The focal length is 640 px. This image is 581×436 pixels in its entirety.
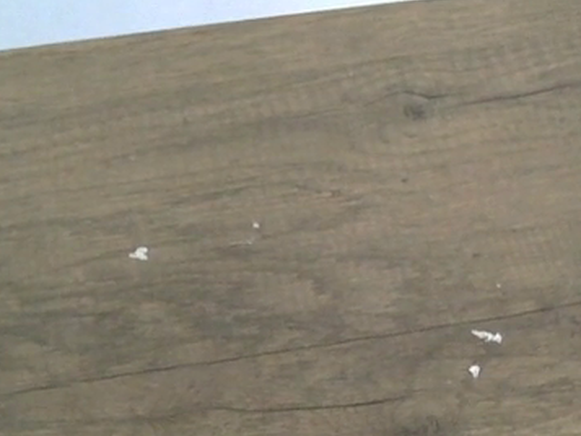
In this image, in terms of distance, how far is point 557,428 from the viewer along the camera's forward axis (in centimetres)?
28.2

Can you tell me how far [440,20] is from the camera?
42.4 centimetres

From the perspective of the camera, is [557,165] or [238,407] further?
[557,165]

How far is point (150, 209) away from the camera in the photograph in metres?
0.356

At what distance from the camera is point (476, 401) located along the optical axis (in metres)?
0.291

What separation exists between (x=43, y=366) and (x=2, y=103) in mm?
178

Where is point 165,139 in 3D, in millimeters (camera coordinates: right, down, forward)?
(-73, -45, 381)

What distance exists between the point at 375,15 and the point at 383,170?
123 millimetres

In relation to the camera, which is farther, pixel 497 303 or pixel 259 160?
pixel 259 160

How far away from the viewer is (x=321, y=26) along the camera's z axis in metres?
0.425

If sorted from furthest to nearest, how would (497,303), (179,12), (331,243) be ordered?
(179,12) > (331,243) > (497,303)

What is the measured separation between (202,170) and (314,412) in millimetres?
153

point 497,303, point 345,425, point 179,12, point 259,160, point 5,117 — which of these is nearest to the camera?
point 345,425

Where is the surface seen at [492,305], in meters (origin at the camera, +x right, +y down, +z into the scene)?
(0.102, 0.044, 0.317)

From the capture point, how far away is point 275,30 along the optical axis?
425 mm

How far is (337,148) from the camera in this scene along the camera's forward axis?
1.223 feet

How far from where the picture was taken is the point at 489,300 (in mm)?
318

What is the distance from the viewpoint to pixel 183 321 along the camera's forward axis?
1.047 feet

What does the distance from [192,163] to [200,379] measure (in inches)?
5.08

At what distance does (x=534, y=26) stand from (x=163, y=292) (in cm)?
28.7

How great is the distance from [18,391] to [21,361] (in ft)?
0.050

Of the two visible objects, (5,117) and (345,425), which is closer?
(345,425)

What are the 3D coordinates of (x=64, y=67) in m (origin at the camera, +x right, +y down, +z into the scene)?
(-0.142, -0.094, 0.415)
